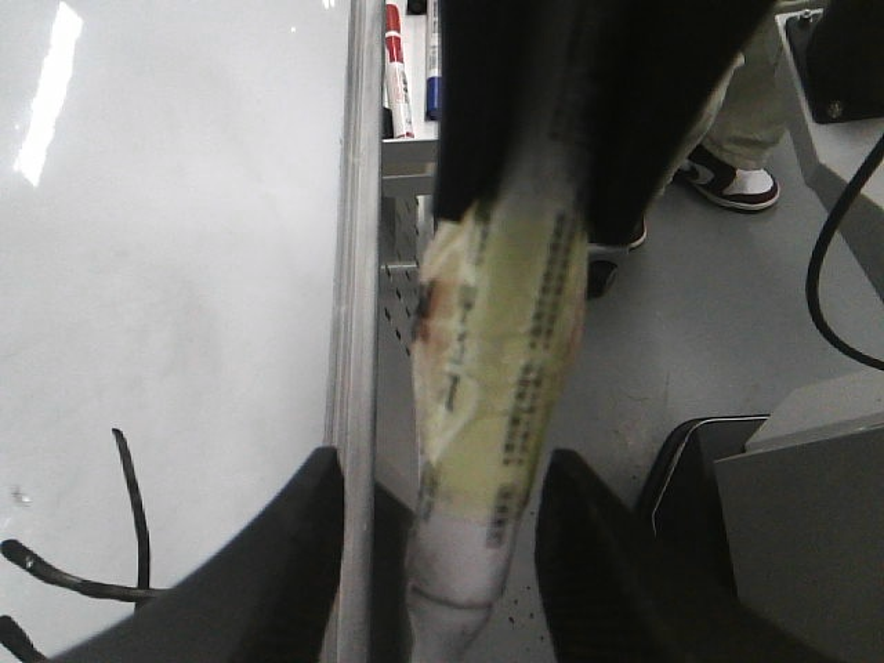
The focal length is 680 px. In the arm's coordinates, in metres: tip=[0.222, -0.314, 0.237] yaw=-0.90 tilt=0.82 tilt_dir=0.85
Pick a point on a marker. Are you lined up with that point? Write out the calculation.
Marker: at (397, 83)
Going straight down, the gripper lands at: (440, 497)
Error right in the image ≈ -0.080 m
Error up in the image ≈ 0.345 m
Image right, in the arm's axes = (cos(yaw), sin(yaw)) = (cos(-0.90), sin(-0.90)) = (0.622, -0.783)
Image up, in the arm's axes = (-sin(yaw), cos(yaw)) = (0.783, 0.622)
Move = error right * image right + error up * image up = -0.080 * (0.622, -0.783) + 0.345 * (0.783, 0.622) = (0.220, 0.277) m
New position = tip + move = (0.222, -0.314) + (0.220, 0.277) = (0.442, -0.037) m
Length of the move = sqrt(0.220^2 + 0.277^2) = 0.354 m
Lined up (within 0.02 m)? 0.354 >= 0.02, so no
